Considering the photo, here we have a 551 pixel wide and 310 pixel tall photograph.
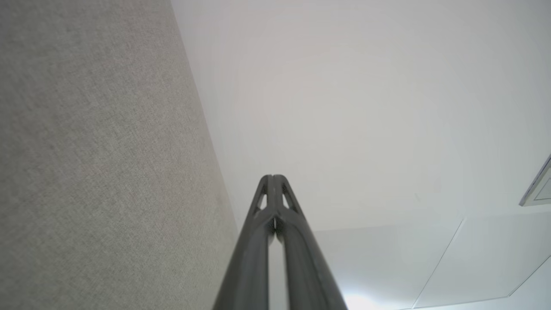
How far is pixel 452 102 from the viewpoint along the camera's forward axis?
1.555 ft

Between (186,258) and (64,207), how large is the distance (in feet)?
0.585

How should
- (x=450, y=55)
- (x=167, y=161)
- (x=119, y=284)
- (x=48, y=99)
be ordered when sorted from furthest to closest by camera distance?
(x=450, y=55), (x=167, y=161), (x=119, y=284), (x=48, y=99)

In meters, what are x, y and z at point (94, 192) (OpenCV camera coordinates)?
(-0.140, 0.035, 0.160)

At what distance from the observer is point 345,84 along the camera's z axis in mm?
508

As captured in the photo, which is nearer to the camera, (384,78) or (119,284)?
(119,284)

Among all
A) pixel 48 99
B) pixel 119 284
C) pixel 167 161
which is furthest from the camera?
pixel 167 161

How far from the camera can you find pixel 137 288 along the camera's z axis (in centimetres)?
19.3

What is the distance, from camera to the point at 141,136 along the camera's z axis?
21.8 cm

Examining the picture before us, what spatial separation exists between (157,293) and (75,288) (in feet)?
0.326

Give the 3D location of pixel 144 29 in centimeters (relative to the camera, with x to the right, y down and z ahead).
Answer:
(-15.3, -14.0, 24.5)

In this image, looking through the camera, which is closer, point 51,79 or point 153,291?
point 51,79

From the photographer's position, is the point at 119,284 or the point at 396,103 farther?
the point at 396,103

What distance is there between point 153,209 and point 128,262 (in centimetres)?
5.4

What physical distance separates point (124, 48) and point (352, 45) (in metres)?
0.425

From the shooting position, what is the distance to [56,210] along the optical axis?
133 mm

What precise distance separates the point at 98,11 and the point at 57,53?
6.5 cm

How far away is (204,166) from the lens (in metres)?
0.374

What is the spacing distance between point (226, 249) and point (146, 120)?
1.086 ft

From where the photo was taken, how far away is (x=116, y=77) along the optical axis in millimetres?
192

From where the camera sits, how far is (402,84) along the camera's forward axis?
475mm

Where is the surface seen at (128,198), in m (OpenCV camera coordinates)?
(-0.134, 0.047, 0.193)

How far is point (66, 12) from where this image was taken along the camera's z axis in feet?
0.489
